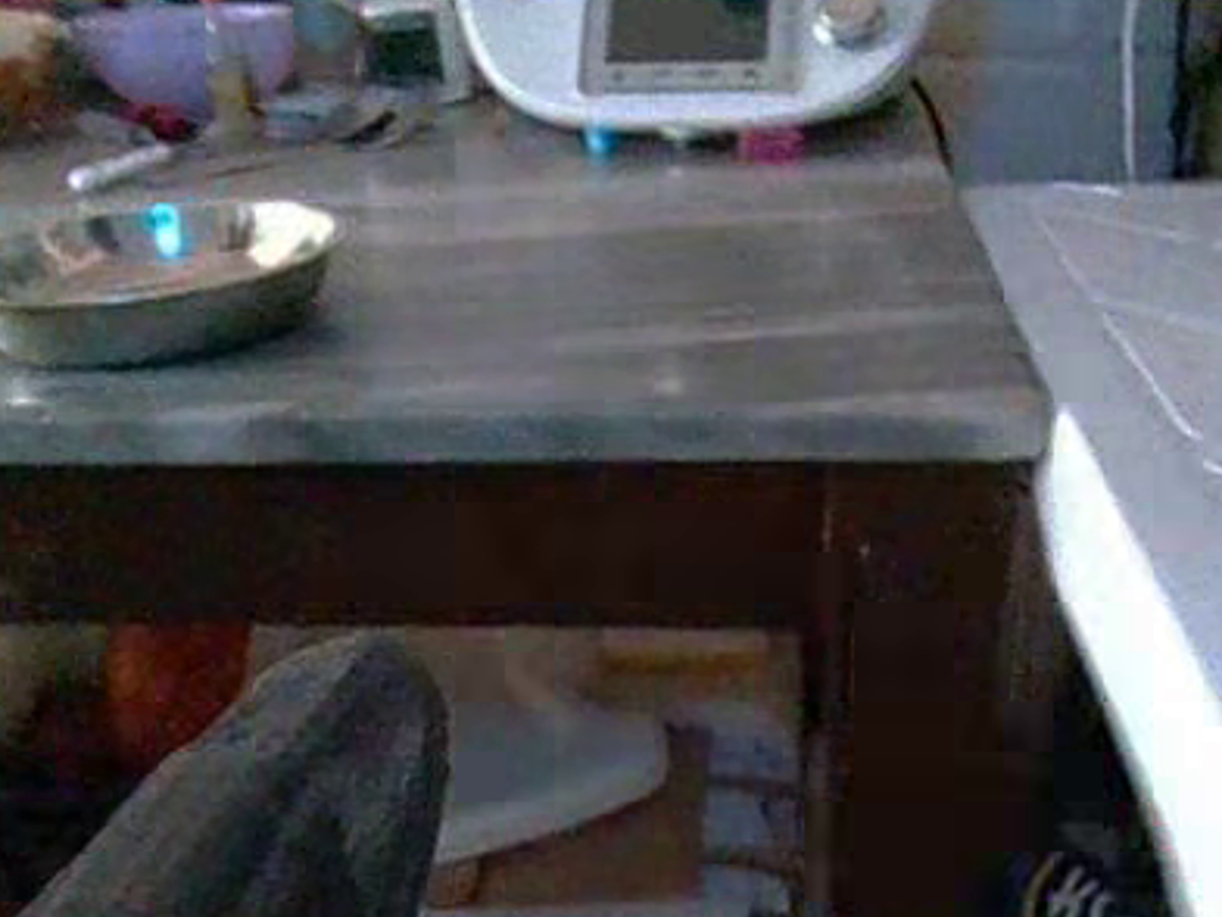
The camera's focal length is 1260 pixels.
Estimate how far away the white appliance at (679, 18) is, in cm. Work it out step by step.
Actual size ≈ 25.6 cm
Opposite edges: (462, 18), (927, 18)
Size in pixels = 927 - 462 = 465 px
Distance from the camera = focal length × actual size / size in pixels = 1260 × 25.6 / 465 = 69.4 cm
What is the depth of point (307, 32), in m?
0.857
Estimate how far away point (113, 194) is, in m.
0.634
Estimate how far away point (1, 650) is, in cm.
100.7
